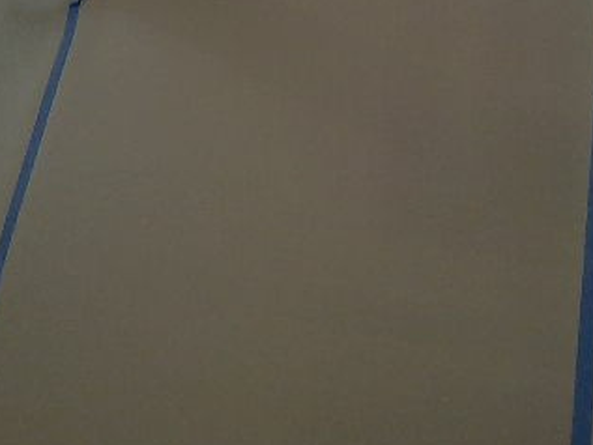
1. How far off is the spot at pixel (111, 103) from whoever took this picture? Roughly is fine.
Around 62 cm.
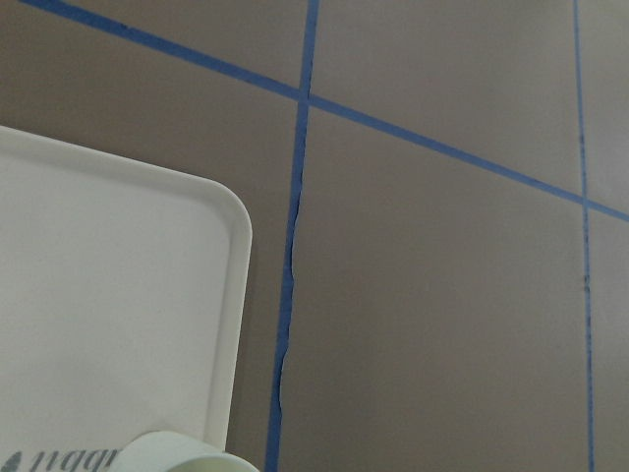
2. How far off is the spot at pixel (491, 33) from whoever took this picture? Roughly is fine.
Around 50 cm.
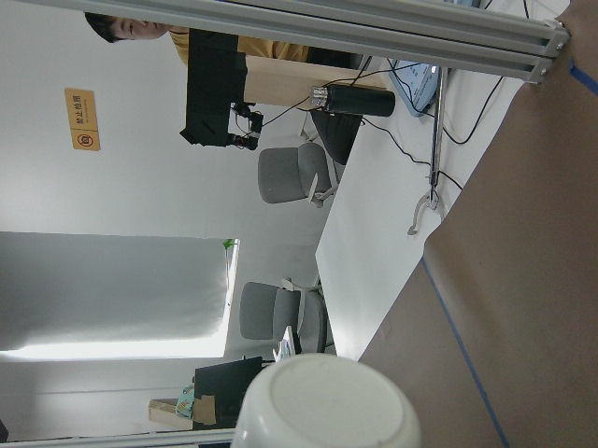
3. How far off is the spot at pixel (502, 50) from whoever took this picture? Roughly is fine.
Around 49 cm.
